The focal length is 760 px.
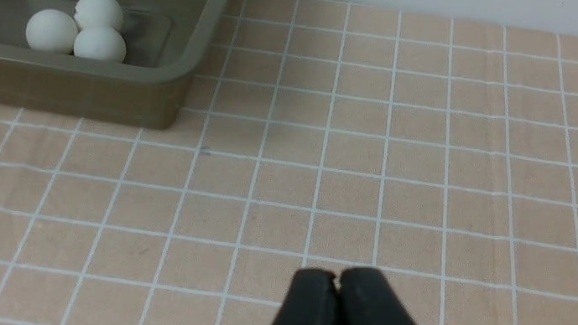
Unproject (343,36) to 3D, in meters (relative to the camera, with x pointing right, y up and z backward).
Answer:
(0.048, 0.112, -0.668)

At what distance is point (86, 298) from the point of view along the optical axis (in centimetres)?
50.4

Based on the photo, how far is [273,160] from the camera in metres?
0.579

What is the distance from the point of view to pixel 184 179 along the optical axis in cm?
56.5

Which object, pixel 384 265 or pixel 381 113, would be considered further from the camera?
pixel 381 113

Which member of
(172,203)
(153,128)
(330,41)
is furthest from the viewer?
(330,41)

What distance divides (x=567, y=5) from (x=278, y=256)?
34.9cm

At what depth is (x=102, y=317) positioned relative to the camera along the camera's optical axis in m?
0.495

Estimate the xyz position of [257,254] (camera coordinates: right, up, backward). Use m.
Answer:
(-0.021, -0.063, -0.527)

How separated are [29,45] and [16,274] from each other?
0.728ft

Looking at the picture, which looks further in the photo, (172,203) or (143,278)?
(172,203)

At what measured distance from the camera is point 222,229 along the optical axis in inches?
21.20

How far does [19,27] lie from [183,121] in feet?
0.594

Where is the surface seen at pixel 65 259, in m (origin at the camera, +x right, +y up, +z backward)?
(-0.150, -0.065, -0.522)

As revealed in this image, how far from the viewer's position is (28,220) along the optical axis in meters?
0.539

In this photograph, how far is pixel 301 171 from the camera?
22.55 inches

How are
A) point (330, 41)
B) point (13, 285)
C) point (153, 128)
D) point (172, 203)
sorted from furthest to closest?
point (330, 41) → point (153, 128) → point (172, 203) → point (13, 285)

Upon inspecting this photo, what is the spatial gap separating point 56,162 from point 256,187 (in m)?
0.150

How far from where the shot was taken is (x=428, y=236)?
0.539 metres

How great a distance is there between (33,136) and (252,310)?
22.4cm

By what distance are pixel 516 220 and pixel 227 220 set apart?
20.8 centimetres

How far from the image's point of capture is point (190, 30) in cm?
66.7

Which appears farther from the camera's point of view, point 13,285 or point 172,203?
point 172,203
